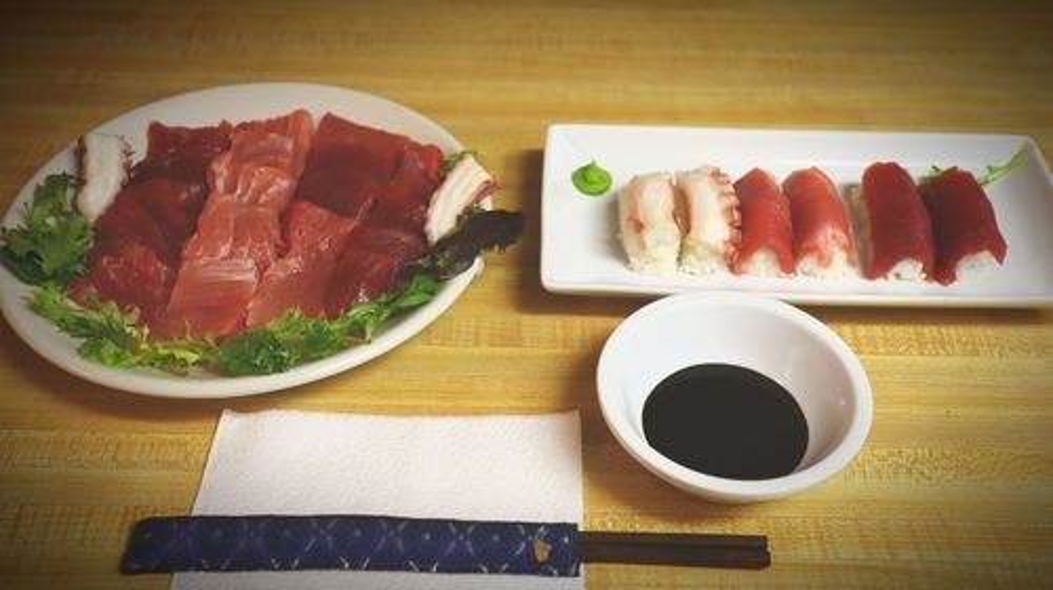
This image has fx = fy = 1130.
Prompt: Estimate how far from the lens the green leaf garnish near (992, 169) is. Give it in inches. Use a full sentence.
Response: Along the camera's viewing axis, the green leaf garnish near (992, 169) is 20.7in out.

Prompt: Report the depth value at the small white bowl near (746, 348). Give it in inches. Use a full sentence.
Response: The distance from the camera to the small white bowl near (746, 348) is 17.5in.

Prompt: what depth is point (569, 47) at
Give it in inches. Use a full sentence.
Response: The image puts point (569, 47) at a depth of 25.2in.

